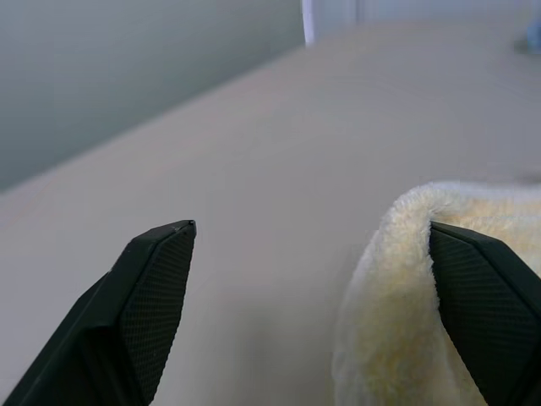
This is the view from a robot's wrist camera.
Prompt: How much distance separates the camera from pixel x=380, y=326? Tell me briefly.
Response: Looks like 8.4 cm.

Prompt: How far is pixel x=484, y=375 from me, looking through this camera? Tell me briefly.
Response: Its depth is about 7.1 cm.

Prompt: Who's farther from the camera here, pixel x=381, y=260 or pixel x=122, y=309? Tell me briefly.
Response: Pixel x=381, y=260.

Prompt: I need to know: is pixel x=132, y=345 over 3 cm from the camera? Return a boolean.
Response: true

